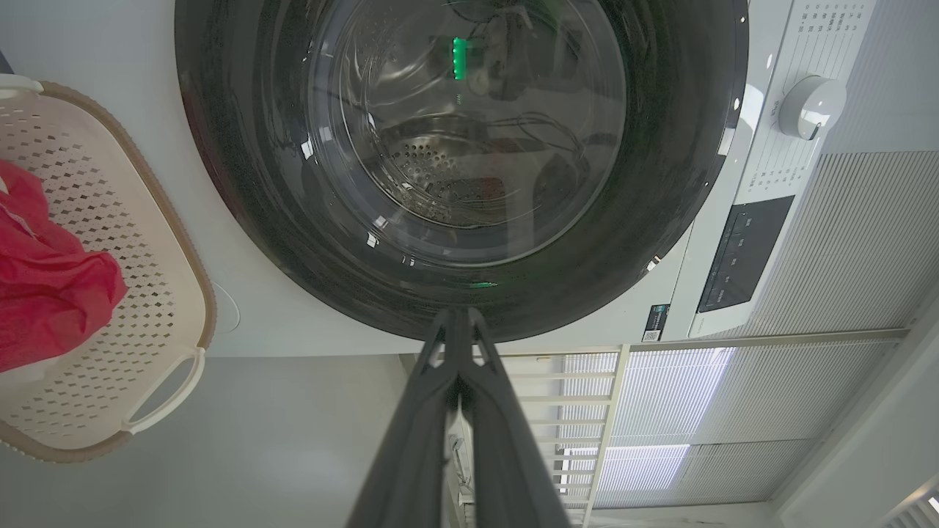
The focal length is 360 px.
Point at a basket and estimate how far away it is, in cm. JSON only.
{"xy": [184, 279], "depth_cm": 42.1}
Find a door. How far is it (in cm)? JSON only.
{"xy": [645, 182], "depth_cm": 34.7}
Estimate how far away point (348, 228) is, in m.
0.423
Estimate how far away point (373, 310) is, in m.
0.430
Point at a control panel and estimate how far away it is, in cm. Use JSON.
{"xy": [742, 253], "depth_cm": 42.6}
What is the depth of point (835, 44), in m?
0.302
